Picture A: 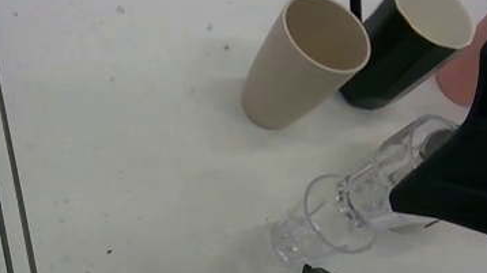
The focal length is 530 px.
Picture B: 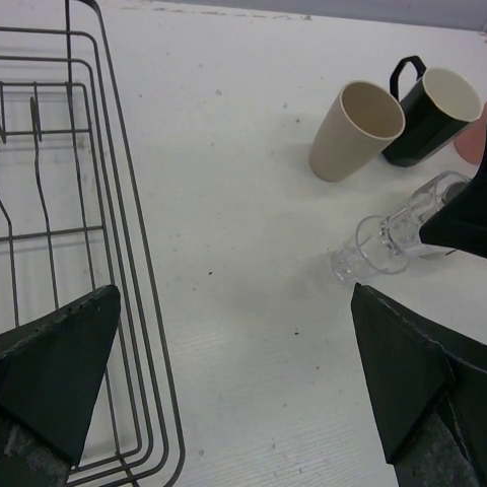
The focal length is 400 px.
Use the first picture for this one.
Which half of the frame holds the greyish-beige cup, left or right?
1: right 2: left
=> 1: right
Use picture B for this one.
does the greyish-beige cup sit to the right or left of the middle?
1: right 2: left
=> 1: right
